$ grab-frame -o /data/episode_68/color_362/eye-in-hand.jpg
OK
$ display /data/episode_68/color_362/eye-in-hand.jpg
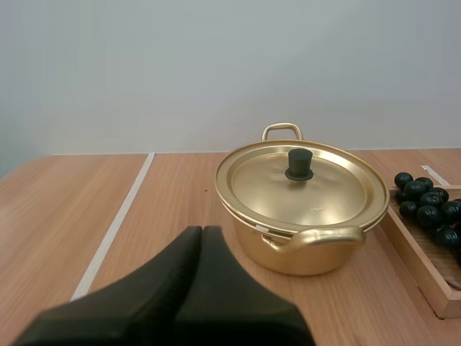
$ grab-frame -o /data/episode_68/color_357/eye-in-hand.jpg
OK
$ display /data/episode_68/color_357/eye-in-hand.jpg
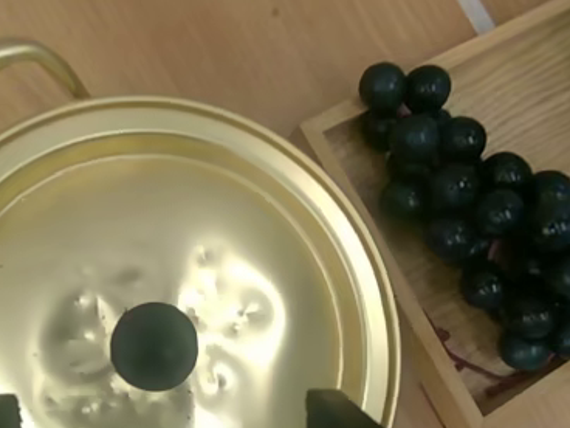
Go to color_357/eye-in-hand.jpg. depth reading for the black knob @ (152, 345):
0.170m.
